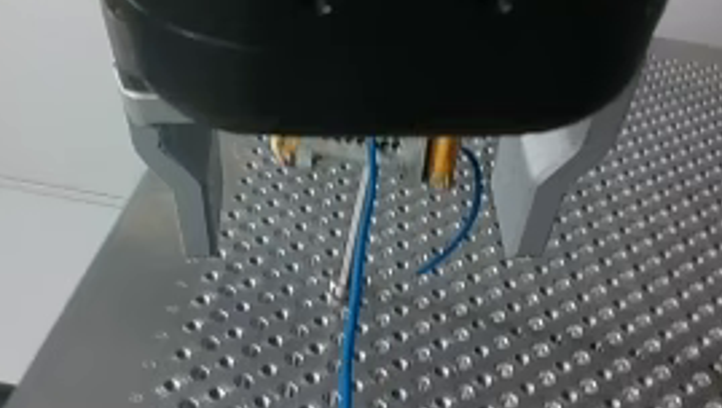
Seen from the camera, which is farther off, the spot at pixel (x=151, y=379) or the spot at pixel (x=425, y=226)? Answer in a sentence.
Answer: For the spot at pixel (x=151, y=379) versus the spot at pixel (x=425, y=226), the deeper object is the spot at pixel (x=425, y=226).
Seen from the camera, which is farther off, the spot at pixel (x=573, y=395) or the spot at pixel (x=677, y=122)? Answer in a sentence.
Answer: For the spot at pixel (x=573, y=395) versus the spot at pixel (x=677, y=122), the deeper object is the spot at pixel (x=677, y=122).
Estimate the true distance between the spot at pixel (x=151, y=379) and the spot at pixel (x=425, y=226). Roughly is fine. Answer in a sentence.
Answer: The straight-line distance between the spot at pixel (x=151, y=379) and the spot at pixel (x=425, y=226) is 204 millimeters.
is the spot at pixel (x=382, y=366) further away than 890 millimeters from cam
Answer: No.
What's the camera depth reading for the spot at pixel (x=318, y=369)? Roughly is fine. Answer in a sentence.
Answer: From the lens, the spot at pixel (x=318, y=369) is about 377 millimeters away.
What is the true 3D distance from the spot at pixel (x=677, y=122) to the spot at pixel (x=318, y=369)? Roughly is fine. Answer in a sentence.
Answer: The estimated distance from the spot at pixel (x=318, y=369) to the spot at pixel (x=677, y=122) is 448 millimeters.
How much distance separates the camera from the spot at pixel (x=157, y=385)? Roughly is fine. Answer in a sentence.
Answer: The spot at pixel (x=157, y=385) is at a depth of 351 millimeters.
